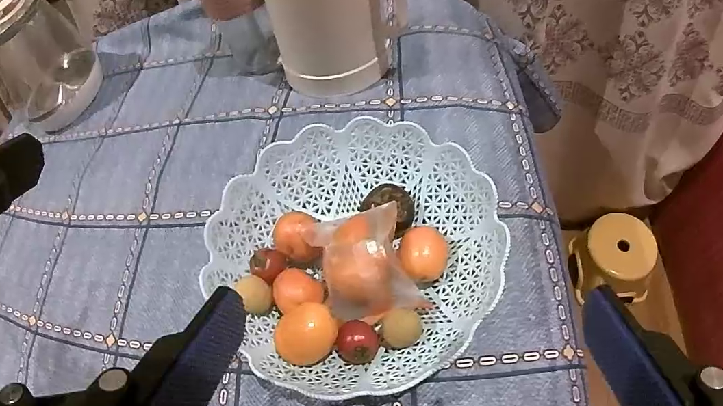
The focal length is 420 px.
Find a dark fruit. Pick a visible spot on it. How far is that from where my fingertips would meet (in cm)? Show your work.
Where the fingertips would meet: at (413, 289), depth ~ 12.9 cm
Dark fruit: at (359, 344), depth ~ 24.9 cm
Forward = object depth - fingertip depth = 24.9 - 12.9 = 12.0 cm
Right of the fingertips ~ -3.3 cm
Down from the fingertips ~ 7.1 cm
Distance = sqrt(forward**2 + right**2 + down**2) = sqrt(12.0**2 + (-3.3)**2 + 7.1**2) = 14.3 cm
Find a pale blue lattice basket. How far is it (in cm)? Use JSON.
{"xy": [320, 173], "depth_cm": 34.8}
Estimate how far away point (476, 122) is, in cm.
40.7
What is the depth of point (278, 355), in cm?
25.2
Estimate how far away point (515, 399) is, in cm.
25.1
